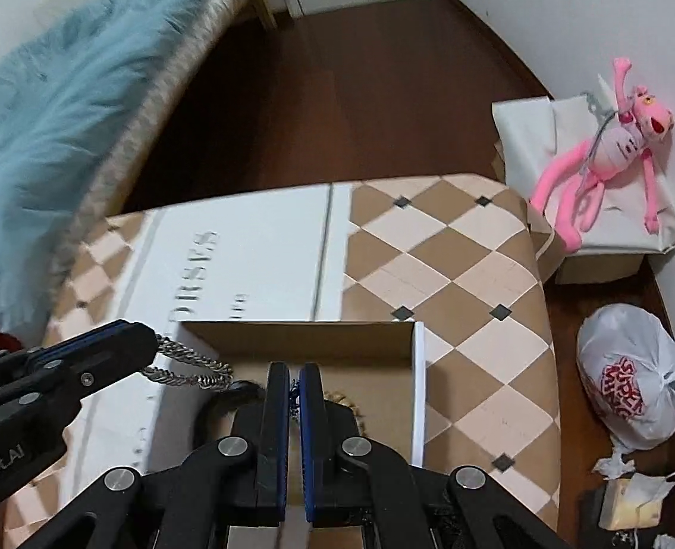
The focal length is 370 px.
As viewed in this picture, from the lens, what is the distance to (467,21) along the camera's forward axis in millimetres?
1492

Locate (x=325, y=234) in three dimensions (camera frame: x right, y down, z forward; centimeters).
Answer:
(-1.2, -3.9, 36.1)

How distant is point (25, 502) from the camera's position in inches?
9.78

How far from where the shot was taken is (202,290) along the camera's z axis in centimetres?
35.6

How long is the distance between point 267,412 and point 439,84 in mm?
1413

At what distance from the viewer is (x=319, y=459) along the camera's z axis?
0.075 metres

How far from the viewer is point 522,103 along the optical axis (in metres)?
0.744

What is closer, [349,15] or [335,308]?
[335,308]

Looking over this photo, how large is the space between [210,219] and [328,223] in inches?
5.73

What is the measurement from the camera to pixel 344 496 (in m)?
0.069

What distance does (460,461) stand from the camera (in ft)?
0.761

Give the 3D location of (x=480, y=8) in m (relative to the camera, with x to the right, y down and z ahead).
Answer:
(0.713, -1.229, 1.287)

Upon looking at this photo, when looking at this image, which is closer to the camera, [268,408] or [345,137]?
[268,408]

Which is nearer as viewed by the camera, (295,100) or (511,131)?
(511,131)

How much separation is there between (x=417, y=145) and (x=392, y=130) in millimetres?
113

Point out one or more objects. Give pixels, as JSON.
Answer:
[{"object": "dark strap-like band", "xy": [218, 404]}]

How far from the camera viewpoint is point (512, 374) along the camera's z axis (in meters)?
0.255

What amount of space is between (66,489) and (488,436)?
1.342 ft
